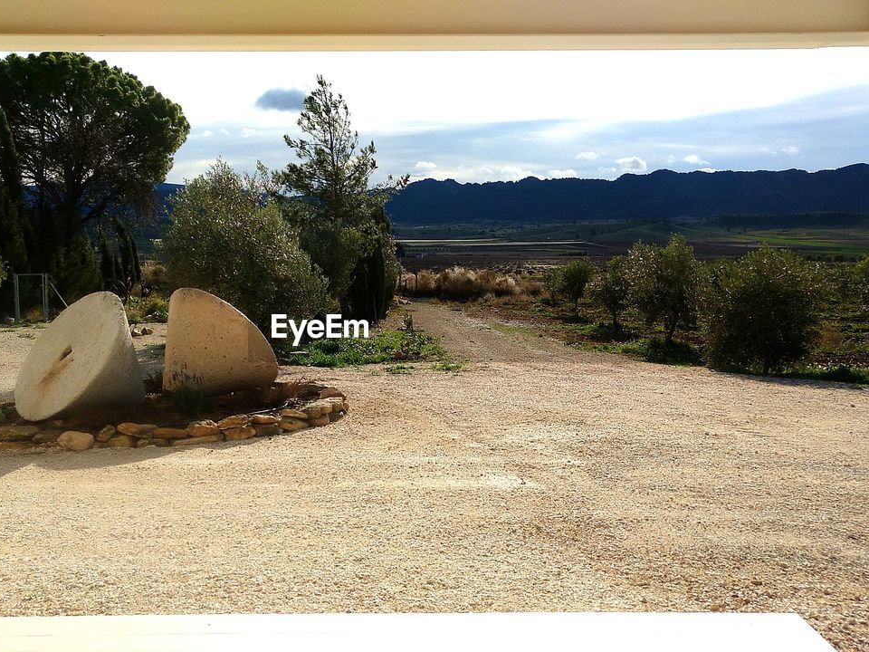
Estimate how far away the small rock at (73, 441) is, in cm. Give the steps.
Endpoints: (57, 438), (94, 443)
True size ≈ 34.9 cm
Size in the image = √((94 − 57)² + (443 − 438)²) = 37 px
Focal length ≈ 780 px
Depth = focal length × true size ÷ size in the image = 780 × 34.9 ÷ 37 = 735.7 cm
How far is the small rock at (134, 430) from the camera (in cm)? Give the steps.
Endpoints: (116, 428), (153, 431)
True size ≈ 35.9 cm
Size in the image = √((153 − 116)² + (431 − 428)²) = 37 px
Depth = focal length × true size ÷ size in the image = 780 × 35.9 ÷ 37 = 756.8 cm
